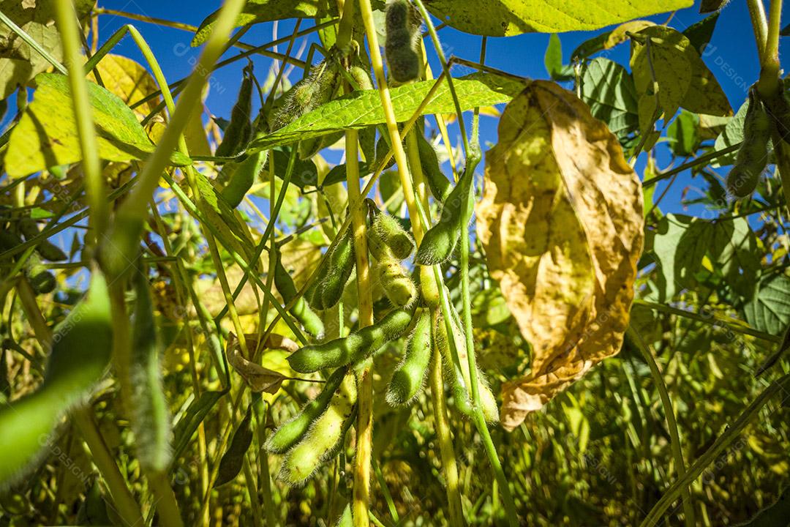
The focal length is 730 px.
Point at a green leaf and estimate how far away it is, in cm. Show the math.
Position in the image: (401, 102)
Edges: (249, 145), (522, 83)
Apparent span = √((522 - 249)² + (145 - 83)²) = 280 px
Physical span ≈ 10.6 cm
Depth = focal length · physical span / apparent span = 730 · 10.6 / 280 = 27.6 cm
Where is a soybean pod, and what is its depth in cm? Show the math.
Position in the image: (352, 344)
Edges: (292, 367), (411, 320)
Apparent span = √((411 - 292)² + (367 - 320)²) = 128 px
Physical span ≈ 4.5 cm
Depth = focal length · physical span / apparent span = 730 · 4.5 / 128 = 25.7 cm
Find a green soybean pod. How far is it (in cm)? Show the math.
Position in the image: (148, 386)
Edges: (140, 271), (154, 471)
Apparent span = √((154 - 140)² + (471 - 271)²) = 200 px
Physical span ≈ 4.4 cm
Depth = focal length · physical span / apparent span = 730 · 4.4 / 200 = 16.1 cm
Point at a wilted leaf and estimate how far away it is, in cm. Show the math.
Position in the image: (560, 238)
Edges: (553, 83), (562, 387)
Apparent span = √((562 - 553)² + (387 - 83)²) = 304 px
Physical span ≈ 9.9 cm
Depth = focal length · physical span / apparent span = 730 · 9.9 / 304 = 23.8 cm
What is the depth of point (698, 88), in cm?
38.2
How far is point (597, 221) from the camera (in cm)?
23.7
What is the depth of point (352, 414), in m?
0.270
